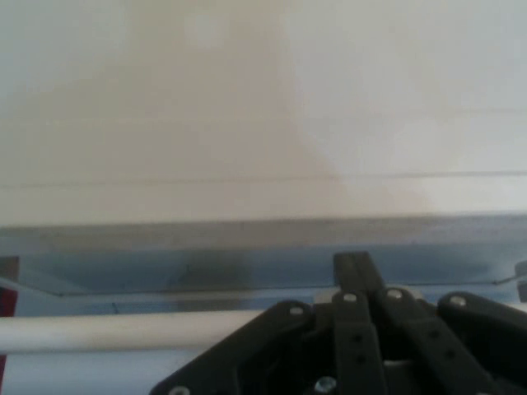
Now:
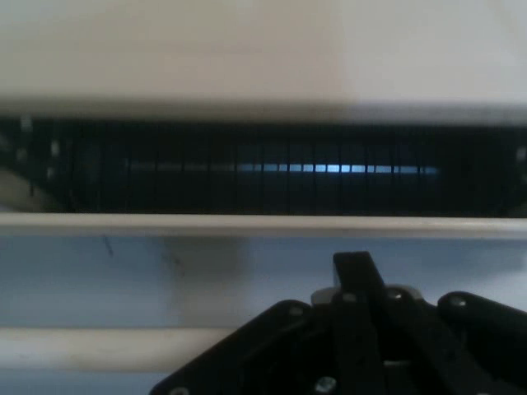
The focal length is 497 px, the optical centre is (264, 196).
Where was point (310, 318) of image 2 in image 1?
on the gripper
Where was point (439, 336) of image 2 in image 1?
on the gripper
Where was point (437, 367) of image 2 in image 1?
on the gripper
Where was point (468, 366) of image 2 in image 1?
on the gripper
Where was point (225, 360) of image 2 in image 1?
on the gripper
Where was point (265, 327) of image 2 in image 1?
on the gripper
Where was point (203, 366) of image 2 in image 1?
on the gripper
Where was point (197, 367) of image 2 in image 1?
on the gripper
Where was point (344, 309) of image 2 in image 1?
on the gripper
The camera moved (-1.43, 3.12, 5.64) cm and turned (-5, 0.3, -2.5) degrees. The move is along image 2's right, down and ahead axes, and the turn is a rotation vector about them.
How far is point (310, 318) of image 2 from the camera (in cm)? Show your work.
Same point in image 1: it moves with the camera, so can't triangulate
Estimated depth: about 12.8 cm
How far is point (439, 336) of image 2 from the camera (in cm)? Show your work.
Same point in image 1: it moves with the camera, so can't triangulate
Estimated depth: about 11.0 cm
